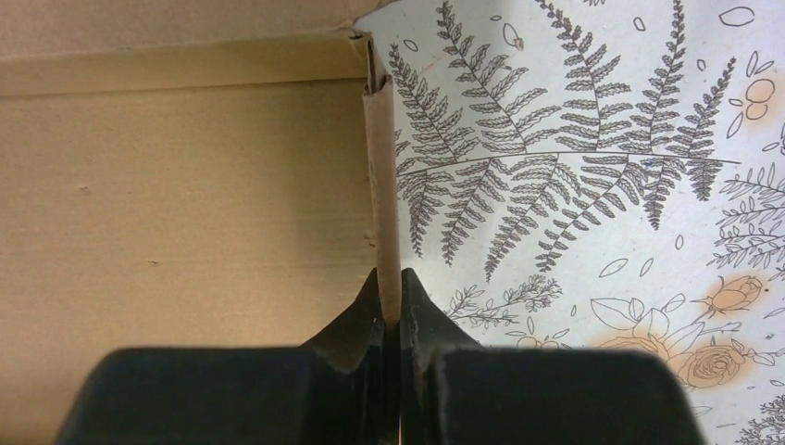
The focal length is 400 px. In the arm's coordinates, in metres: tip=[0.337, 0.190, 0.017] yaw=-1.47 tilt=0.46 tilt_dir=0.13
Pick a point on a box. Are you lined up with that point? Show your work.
Box: at (197, 204)
Spot straight below the gripper: (394, 259)
Error right in the image ~ -0.073 m
Error up in the image ~ 0.025 m
Image right, in the arm's axes = (cos(yaw), sin(yaw)) = (cos(-1.47), sin(-1.47)) = (0.101, -0.995)
Image up, in the arm's axes = (-sin(yaw), cos(yaw)) = (0.995, 0.101)
Move = error right * image right + error up * image up = -0.073 * (0.101, -0.995) + 0.025 * (0.995, 0.101) = (0.018, 0.075) m
Goal = tip + move = (0.337, 0.190) + (0.018, 0.075) = (0.355, 0.265) m
Length of the move = sqrt(0.018**2 + 0.075**2) = 0.077 m
Lined up (within 0.02 m)? 0.077 >= 0.02, so no
